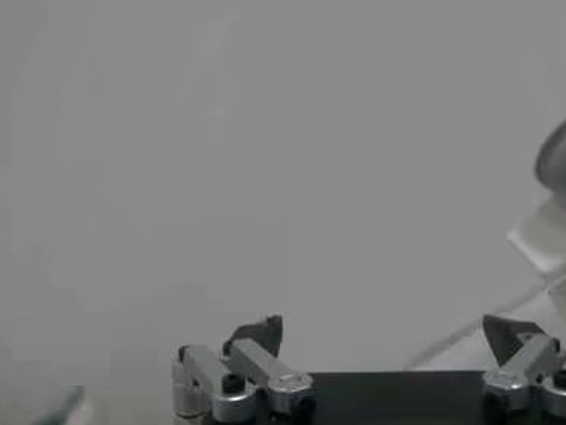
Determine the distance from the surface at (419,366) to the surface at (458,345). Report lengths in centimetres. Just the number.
5.8
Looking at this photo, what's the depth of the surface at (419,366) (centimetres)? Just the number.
62.6
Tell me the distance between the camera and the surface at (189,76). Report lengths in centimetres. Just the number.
60.0
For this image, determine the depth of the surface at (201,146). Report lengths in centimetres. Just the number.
61.3
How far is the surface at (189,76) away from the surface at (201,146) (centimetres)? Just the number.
8.1
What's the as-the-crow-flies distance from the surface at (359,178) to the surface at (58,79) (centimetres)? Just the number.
36.8
